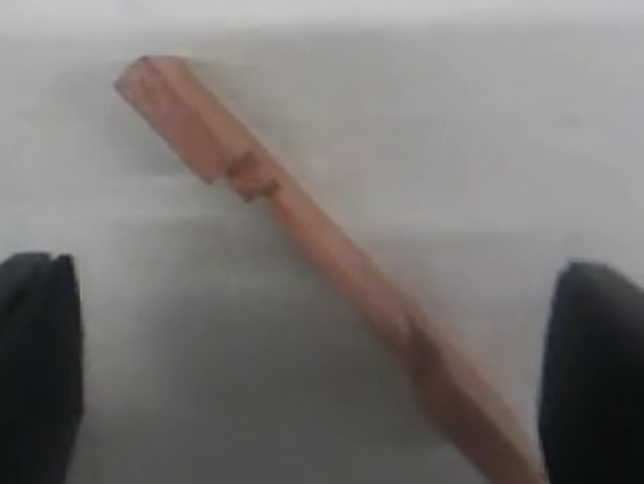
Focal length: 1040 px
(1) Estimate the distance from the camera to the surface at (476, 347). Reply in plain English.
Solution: 15.5 centimeters, roughly.
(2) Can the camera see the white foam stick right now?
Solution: No.
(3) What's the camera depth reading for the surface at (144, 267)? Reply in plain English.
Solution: About 15.4 centimeters.
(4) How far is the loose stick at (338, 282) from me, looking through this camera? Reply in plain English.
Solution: I'd say 14.2 centimeters.
